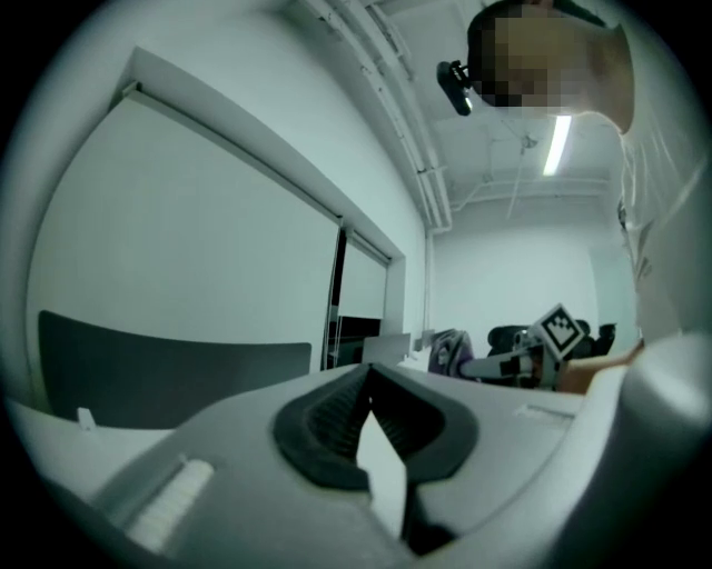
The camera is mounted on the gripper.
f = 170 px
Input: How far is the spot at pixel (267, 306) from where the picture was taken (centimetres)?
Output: 65.6 centimetres
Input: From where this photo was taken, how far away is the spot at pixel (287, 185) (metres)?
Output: 0.737 metres
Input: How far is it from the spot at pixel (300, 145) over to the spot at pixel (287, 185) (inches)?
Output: 8.2 inches
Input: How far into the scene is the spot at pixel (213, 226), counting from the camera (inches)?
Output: 18.4 inches
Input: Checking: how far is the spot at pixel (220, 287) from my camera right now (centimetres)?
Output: 49.7 centimetres
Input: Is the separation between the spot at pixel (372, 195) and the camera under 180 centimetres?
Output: Yes
